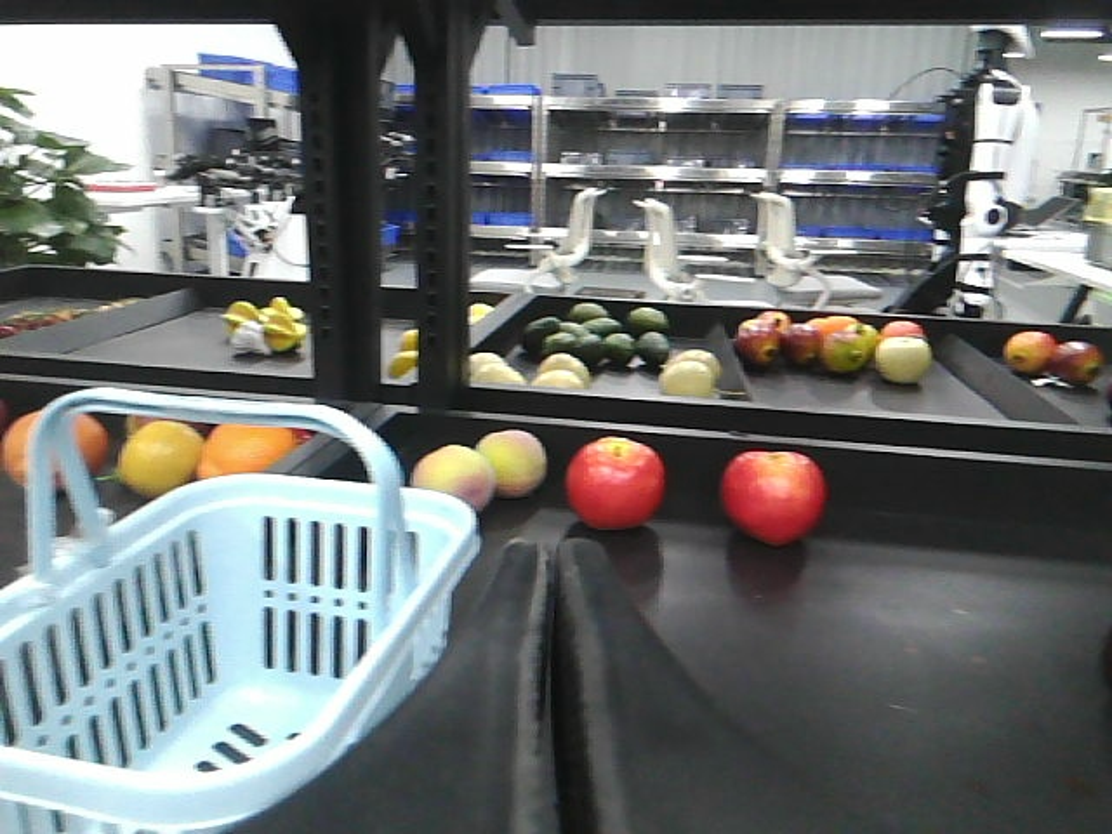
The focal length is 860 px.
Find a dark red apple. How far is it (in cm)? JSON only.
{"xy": [1074, 364], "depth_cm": 140.1}
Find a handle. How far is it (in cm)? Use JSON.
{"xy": [52, 438], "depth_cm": 41.2}
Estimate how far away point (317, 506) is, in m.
0.552
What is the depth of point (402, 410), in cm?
99.3
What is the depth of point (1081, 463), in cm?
88.0
